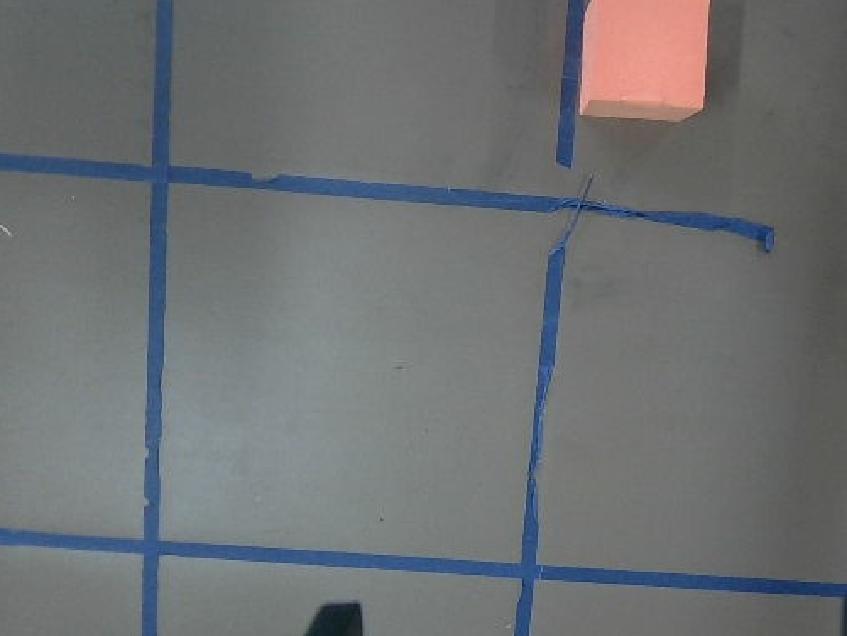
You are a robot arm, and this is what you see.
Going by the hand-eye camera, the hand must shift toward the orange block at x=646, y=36 up.
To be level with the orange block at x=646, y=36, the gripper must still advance 27.8 cm.
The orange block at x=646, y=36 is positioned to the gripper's right.
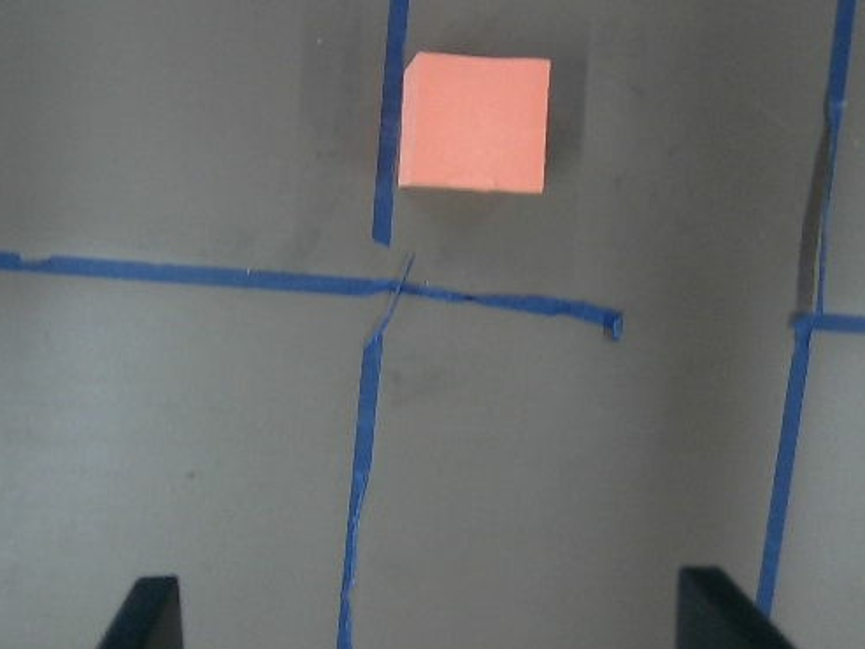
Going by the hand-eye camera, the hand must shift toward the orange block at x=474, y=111 up.
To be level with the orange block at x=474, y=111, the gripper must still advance 22.4 cm.
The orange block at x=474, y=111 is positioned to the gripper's right.
